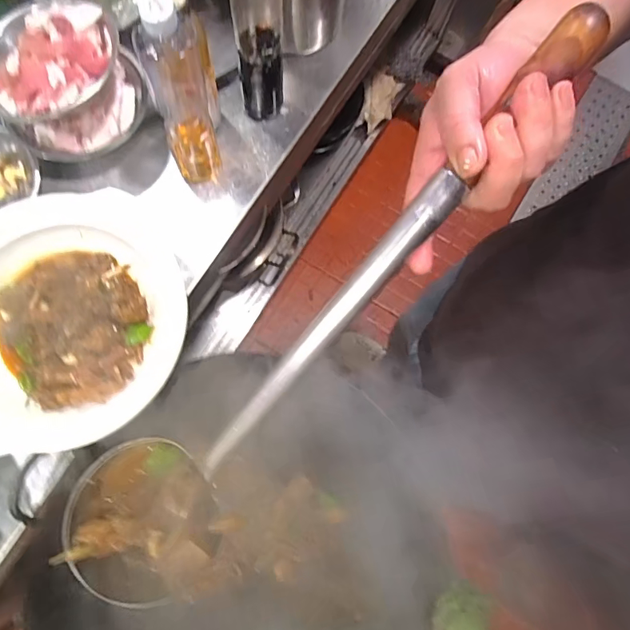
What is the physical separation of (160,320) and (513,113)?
0.449 m

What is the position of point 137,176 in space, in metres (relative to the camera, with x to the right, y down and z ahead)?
(-0.255, -0.196, 0.656)

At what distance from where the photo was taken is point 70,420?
1.656 ft

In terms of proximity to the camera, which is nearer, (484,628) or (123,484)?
(484,628)

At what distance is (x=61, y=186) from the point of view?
621 mm

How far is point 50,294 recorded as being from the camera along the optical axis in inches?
21.32

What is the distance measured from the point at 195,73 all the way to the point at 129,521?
48.9 centimetres

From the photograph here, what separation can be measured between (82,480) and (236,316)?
2.938 feet

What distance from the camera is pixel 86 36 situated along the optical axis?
0.571 meters

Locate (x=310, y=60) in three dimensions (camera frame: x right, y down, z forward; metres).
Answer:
(-0.009, -0.377, 0.713)

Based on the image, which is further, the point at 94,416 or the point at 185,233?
the point at 185,233

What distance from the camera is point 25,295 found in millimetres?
543

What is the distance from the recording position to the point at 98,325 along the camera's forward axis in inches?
20.56

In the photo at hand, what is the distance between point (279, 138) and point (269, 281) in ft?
2.093

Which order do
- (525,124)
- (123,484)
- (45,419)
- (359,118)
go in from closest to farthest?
(525,124)
(123,484)
(45,419)
(359,118)

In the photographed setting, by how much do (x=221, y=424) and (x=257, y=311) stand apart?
2.142ft

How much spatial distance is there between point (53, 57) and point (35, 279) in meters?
0.255

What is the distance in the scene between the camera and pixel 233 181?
648 millimetres

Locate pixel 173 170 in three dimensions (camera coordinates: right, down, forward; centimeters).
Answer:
(-20.2, -20.2, 65.3)

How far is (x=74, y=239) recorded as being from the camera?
0.566 metres

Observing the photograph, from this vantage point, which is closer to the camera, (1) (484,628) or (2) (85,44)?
(1) (484,628)

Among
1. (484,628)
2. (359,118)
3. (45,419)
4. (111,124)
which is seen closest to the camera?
(484,628)

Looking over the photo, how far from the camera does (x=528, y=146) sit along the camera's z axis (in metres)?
0.280
